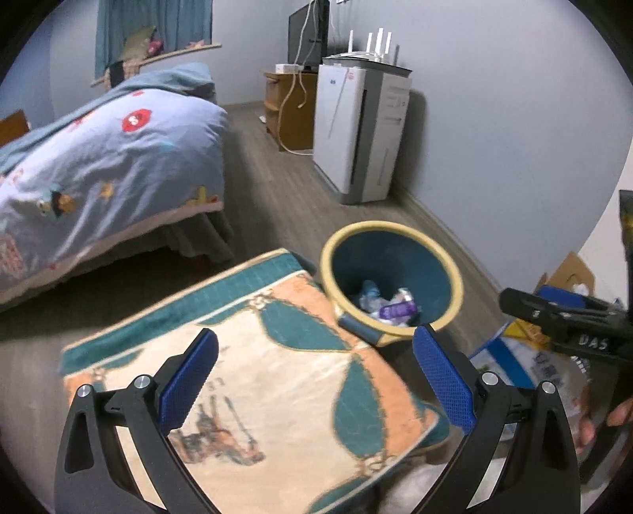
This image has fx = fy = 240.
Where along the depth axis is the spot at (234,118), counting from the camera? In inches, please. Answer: 79.8 in
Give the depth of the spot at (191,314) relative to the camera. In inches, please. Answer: 13.7 in
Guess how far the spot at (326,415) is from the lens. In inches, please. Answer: 10.4 in
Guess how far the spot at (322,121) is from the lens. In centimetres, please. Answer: 96.3 cm
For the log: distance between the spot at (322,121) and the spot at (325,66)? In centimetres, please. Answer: 26.6 cm
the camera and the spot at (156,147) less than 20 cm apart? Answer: no
